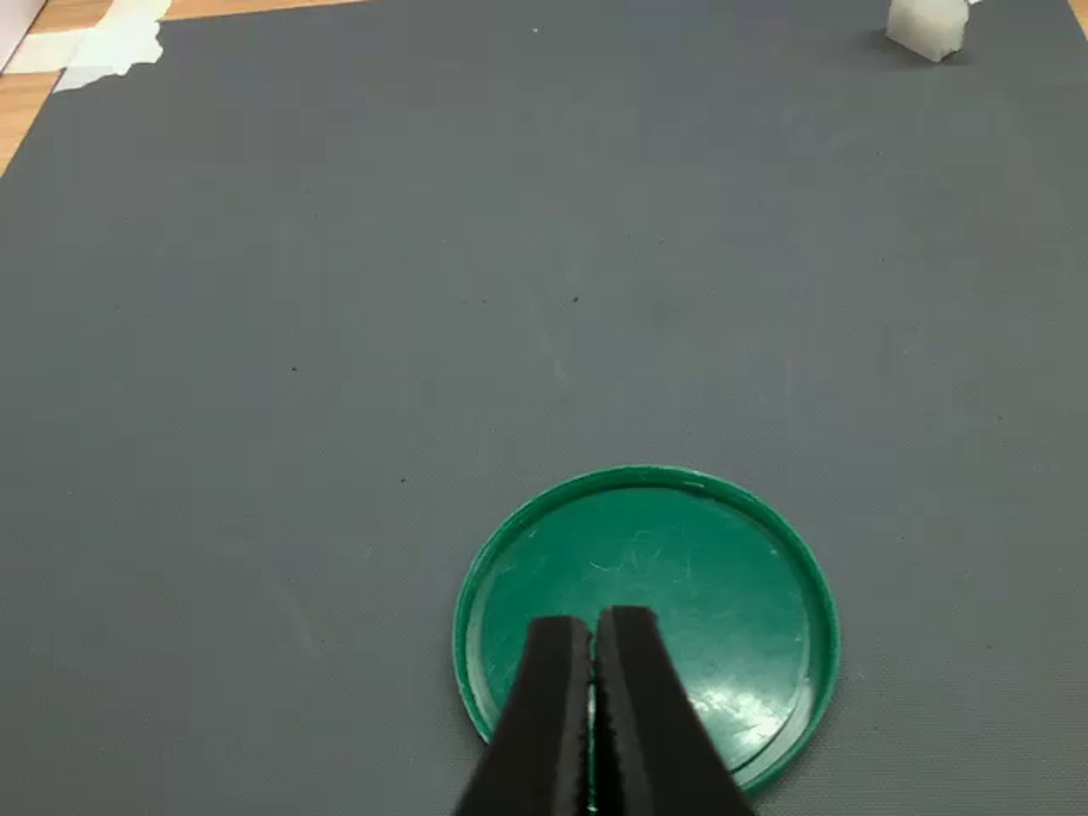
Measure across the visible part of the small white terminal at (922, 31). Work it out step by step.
Actual size ≈ 2.8 cm
Edges: (884, 31), (964, 31)
Apparent size = 964 − 884 = 80 px
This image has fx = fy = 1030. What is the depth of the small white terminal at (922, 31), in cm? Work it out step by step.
Distance = focal length × actual size ÷ apparent size = 1030 × 2.8 ÷ 80 = 36.0 cm
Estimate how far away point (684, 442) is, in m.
0.275
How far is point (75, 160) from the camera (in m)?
0.397
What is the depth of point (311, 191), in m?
0.366
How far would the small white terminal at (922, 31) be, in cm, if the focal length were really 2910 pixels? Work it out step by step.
Distance = focal length × actual size ÷ apparent size = 2910 × 2.8 ÷ 80 = 101.8 cm
